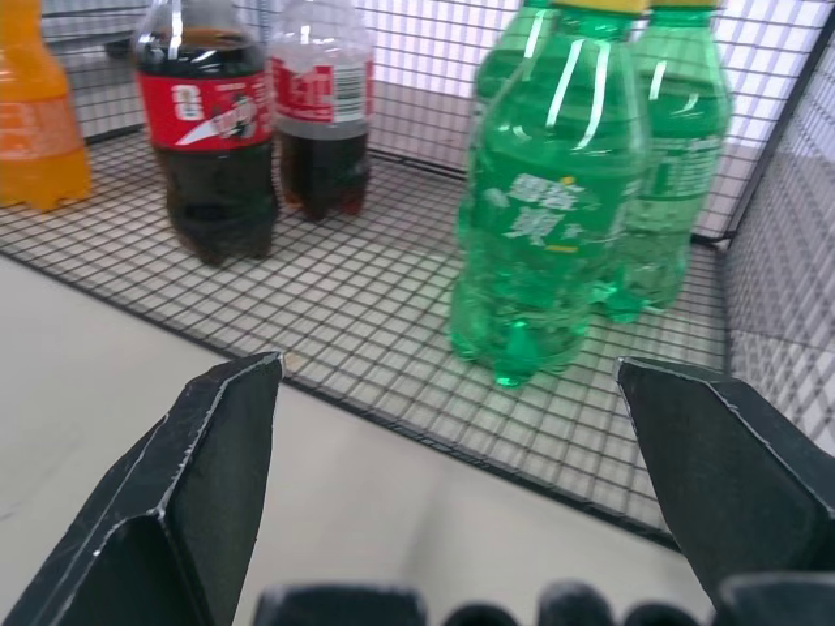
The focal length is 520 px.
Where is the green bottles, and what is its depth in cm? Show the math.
Position in the image: (556, 221)
Edge pixels: (469, 180), (632, 201)
Apparent span = sqrt((632 - 469)^2 + (201 - 180)^2) = 164 px
Physical span ≈ 6.0 cm
Distance = focal length * physical span / apparent span = 520 * 6.0 / 164 = 19.0 cm
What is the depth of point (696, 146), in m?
0.23
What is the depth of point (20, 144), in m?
0.30
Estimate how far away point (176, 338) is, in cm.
24.2
